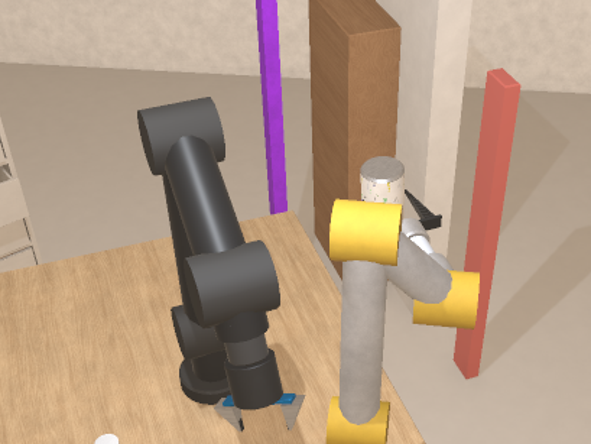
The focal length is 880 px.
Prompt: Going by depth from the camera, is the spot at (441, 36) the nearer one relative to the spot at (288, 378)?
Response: Nope.

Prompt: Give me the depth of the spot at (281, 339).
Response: Estimated at 5.6 feet.

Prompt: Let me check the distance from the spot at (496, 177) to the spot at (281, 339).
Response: It's about 3.0 feet.

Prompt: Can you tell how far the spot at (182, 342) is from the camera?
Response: It's roughly 4.9 feet from the lens.

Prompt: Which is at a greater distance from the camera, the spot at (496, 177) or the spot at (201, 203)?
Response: The spot at (496, 177) is more distant.

